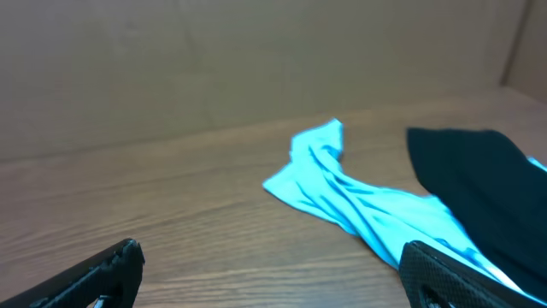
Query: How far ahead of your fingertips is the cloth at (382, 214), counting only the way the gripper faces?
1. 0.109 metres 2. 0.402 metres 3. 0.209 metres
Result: 3.
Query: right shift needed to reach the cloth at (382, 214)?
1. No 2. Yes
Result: 2.
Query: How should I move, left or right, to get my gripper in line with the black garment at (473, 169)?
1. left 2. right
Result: 2.
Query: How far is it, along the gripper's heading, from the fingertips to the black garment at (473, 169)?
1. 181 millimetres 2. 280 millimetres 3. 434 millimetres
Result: 2.
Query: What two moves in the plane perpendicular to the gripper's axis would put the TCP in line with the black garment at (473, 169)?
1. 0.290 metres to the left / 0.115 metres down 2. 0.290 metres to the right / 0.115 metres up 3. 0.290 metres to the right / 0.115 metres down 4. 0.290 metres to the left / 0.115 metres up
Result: 3.
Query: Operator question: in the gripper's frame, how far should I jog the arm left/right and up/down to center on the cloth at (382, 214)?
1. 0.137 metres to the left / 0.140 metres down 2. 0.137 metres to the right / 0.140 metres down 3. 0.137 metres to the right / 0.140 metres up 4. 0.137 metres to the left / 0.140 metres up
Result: 2.
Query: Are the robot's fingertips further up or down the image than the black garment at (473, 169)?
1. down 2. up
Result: 1.
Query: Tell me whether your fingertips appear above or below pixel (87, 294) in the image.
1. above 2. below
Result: 1.
